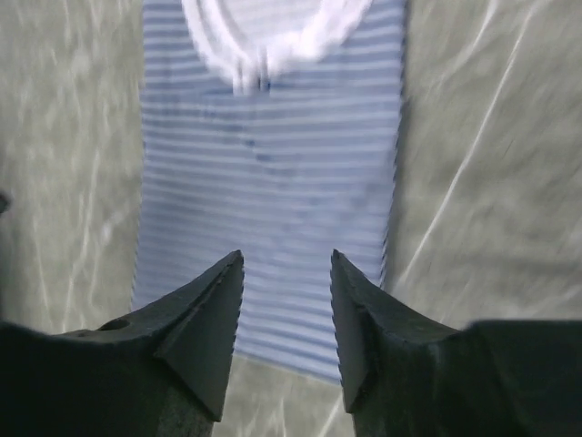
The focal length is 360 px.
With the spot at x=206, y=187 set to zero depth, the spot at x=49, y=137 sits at 7.3 cm.
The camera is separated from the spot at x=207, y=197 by 28.6 cm.
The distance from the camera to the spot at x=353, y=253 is 24.2 cm.
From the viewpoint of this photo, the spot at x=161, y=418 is 6.9 cm away.
